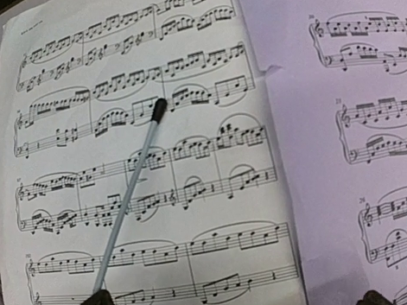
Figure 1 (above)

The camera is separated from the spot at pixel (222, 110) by 5 inches.
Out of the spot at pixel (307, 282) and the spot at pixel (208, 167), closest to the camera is the spot at pixel (307, 282).
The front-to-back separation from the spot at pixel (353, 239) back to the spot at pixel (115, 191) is 1 inch.
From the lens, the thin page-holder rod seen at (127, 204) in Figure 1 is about 5 inches away.
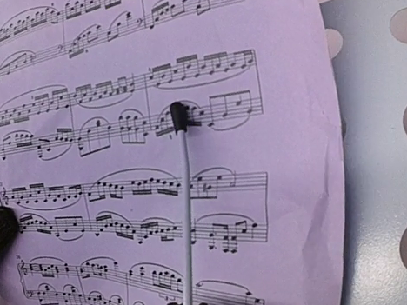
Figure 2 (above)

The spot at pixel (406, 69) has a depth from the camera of 4 inches.
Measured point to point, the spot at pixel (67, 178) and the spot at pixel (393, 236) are 6 inches apart.
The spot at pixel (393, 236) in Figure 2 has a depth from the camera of 3 inches.
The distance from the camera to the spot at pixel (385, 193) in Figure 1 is 4 inches.
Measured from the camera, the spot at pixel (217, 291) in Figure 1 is 5 inches away.
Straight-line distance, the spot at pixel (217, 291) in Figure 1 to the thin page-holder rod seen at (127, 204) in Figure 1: 2 inches.
